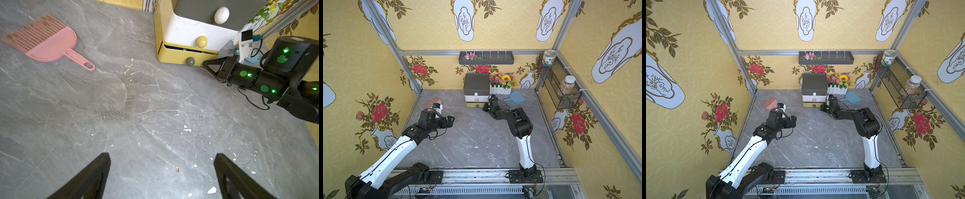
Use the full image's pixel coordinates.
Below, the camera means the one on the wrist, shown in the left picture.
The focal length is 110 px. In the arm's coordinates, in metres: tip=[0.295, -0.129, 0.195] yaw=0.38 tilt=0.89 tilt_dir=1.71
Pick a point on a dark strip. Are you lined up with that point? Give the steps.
Dark strip: pixel (172, 47)
Where the gripper would land if lowered vertically: (137, 150)
Offset right in the image: about 0.081 m
Offset up in the image: about 0.271 m
Image right, in the arm's axes = (cos(yaw), sin(yaw)) = (cos(0.38), sin(0.38)) = (0.929, 0.371)
Image up, in the arm's axes = (-sin(yaw), cos(yaw)) = (-0.371, 0.929)
Move = offset right * image right + offset up * image up = 0.081 * (0.929, 0.371) + 0.271 * (-0.371, 0.929) = (-0.025, 0.282) m
Goal = tip + move = (0.295, -0.129) + (-0.025, 0.282) = (0.270, 0.153) m
Length of the move = sqrt((-0.025)^2 + 0.282^2) = 0.283 m
Lined up (within 0.02 m)? 0.283 >= 0.02, so no
